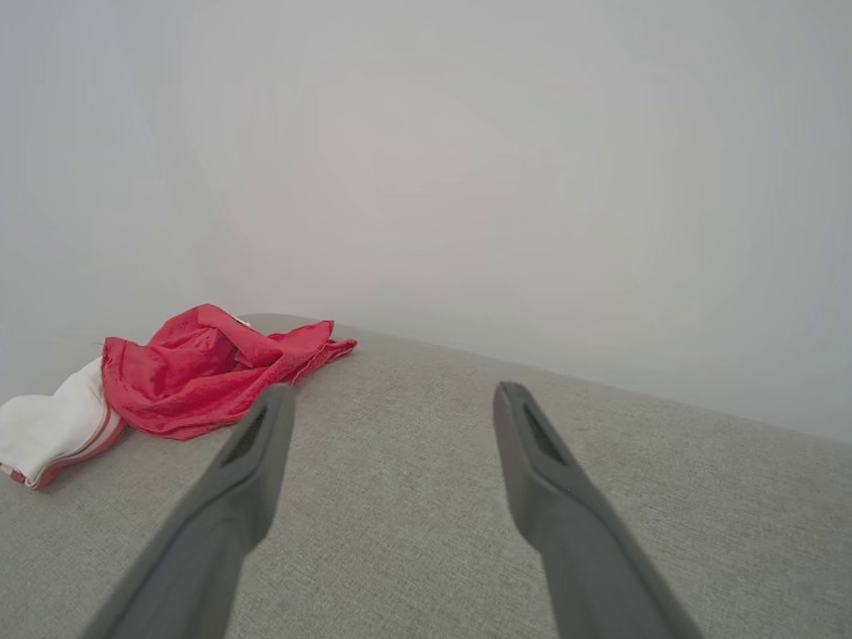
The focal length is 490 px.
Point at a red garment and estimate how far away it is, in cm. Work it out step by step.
Position in the image: (183, 381)
Edges: (108, 402), (332, 323)
Size in pixels = sqrt((332 - 108)^2 + (402 - 323)^2) = 238 px
Physical size ≈ 21.5 cm
Depth = focal length * physical size / size in pixels = 490 * 21.5 / 238 = 44.3 cm
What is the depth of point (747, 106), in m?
0.411
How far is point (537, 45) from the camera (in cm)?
47.7
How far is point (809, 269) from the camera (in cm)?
43.4
